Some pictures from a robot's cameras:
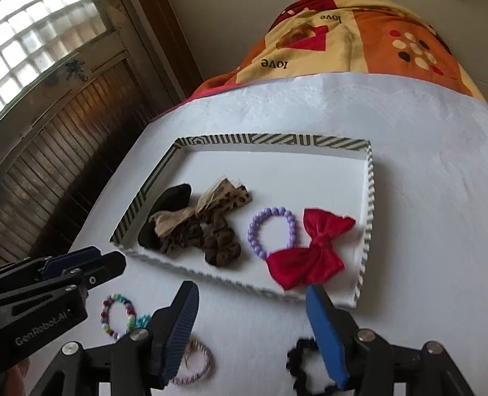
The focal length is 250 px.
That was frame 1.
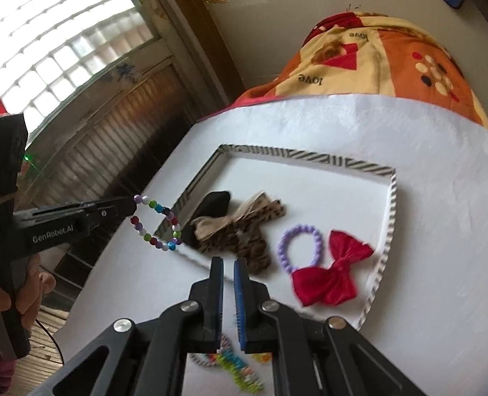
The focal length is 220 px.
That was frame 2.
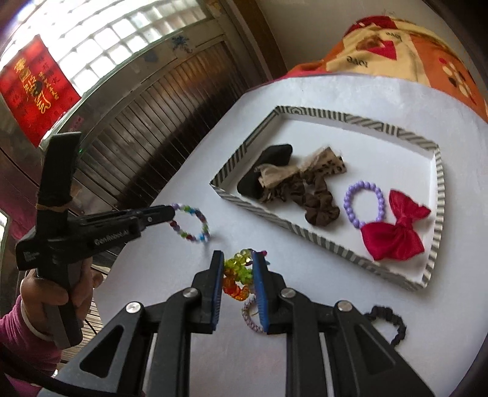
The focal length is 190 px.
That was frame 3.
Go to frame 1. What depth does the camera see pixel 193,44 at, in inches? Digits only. 28.5
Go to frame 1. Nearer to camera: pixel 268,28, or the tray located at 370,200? tray located at 370,200
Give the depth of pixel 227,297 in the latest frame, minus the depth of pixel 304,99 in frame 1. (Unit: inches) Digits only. -6.5
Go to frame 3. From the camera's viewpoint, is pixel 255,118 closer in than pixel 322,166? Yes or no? no
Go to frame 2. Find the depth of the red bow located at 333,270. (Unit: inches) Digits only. 8.8
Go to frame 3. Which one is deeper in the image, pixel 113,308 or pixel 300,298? pixel 113,308
